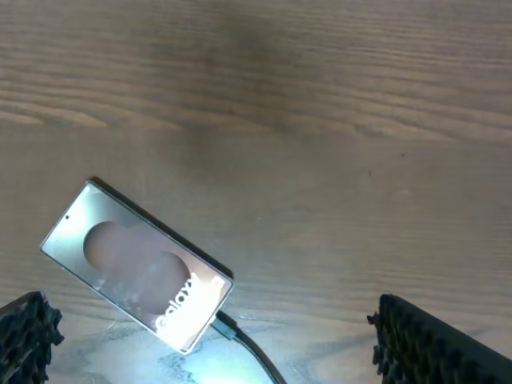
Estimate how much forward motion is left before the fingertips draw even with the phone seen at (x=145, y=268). about 177 millimeters
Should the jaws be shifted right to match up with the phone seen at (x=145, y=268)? no
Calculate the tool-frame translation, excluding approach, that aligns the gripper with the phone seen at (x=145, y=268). 68 millimeters left and 124 millimeters down
